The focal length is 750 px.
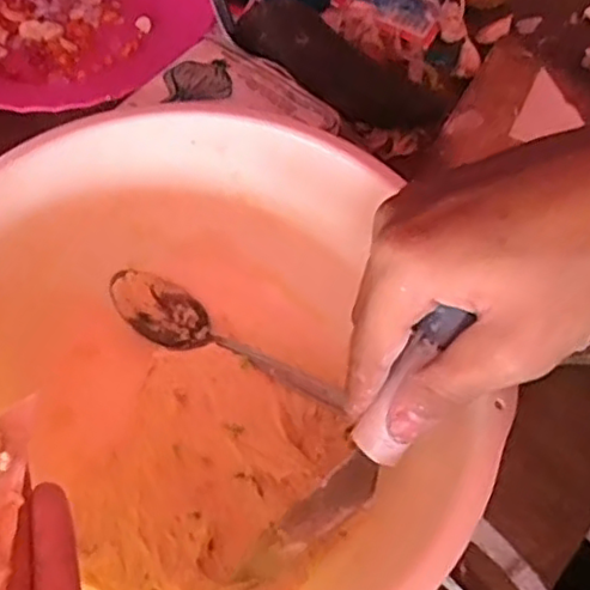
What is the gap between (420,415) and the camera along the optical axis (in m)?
0.275

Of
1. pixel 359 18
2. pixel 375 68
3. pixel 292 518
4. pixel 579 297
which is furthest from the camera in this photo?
pixel 359 18

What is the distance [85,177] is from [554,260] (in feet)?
0.733

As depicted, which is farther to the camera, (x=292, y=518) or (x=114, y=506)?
(x=114, y=506)

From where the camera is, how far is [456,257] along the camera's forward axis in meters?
0.237

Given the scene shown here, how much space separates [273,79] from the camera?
44.6cm

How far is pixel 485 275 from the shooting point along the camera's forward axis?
0.776 feet

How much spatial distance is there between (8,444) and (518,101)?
0.390 meters

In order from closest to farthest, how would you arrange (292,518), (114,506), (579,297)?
(579,297), (292,518), (114,506)

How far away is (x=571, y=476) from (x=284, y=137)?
22.5 cm

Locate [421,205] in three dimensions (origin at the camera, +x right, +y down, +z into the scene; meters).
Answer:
(0.043, -0.030, 0.253)

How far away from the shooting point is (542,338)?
241 mm

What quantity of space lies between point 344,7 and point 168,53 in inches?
5.52

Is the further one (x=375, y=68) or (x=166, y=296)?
(x=375, y=68)

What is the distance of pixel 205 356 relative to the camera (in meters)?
0.377

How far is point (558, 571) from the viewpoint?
37.3 centimetres

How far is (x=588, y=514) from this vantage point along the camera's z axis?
1.282 ft

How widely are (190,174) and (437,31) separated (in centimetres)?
25.5

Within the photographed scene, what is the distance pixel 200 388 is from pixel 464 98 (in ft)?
0.877

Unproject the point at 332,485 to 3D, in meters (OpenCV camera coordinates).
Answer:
(0.015, 0.076, 0.308)

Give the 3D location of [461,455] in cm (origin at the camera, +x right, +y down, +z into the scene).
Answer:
(6.3, 6.0, 29.2)

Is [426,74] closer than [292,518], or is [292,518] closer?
[292,518]

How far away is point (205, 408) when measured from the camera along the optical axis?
0.358m
